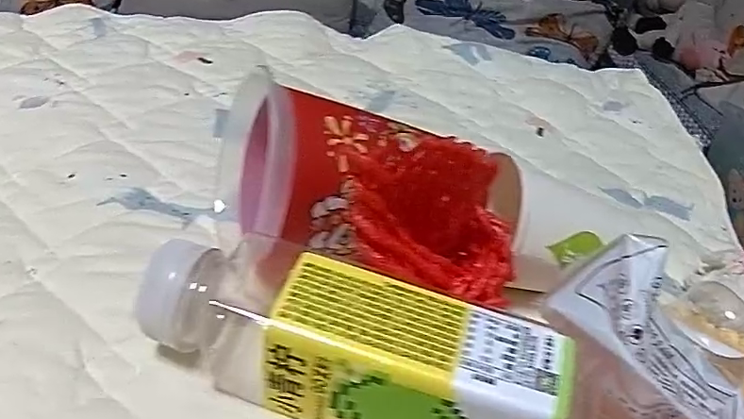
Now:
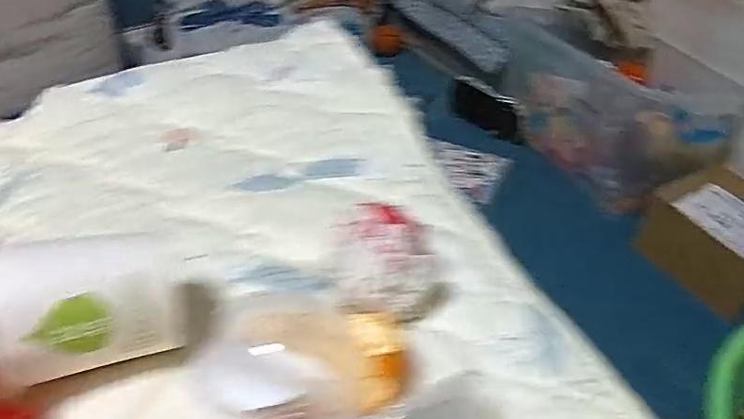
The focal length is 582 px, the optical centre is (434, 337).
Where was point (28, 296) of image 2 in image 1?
[558, 215]
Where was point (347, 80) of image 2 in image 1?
[669, 136]
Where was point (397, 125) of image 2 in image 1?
[710, 191]
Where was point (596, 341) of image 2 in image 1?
hidden
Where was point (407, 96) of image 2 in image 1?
hidden
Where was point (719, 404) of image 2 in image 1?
out of view
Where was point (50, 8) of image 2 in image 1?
out of view
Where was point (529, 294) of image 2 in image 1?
out of view
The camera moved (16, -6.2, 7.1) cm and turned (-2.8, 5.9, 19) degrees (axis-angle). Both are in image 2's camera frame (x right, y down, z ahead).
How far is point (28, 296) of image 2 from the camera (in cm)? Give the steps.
In image 1: (558, 215)
Lens distortion: too large to triangulate
Estimated depth ≈ 18.0 cm
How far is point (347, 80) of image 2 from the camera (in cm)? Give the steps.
In image 1: (669, 136)
Lens distortion: too large to triangulate
Estimated depth ≈ 42.5 cm
